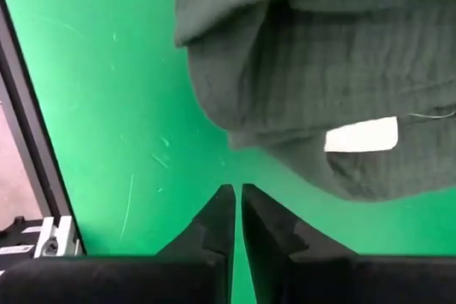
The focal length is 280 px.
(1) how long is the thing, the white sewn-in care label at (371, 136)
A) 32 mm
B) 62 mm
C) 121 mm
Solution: A)
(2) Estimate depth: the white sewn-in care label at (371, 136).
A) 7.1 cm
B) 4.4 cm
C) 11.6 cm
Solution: C)
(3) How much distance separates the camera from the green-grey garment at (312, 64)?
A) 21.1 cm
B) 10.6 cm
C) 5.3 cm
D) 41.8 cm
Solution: B)
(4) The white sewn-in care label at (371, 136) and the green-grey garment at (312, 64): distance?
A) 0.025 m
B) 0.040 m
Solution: B)
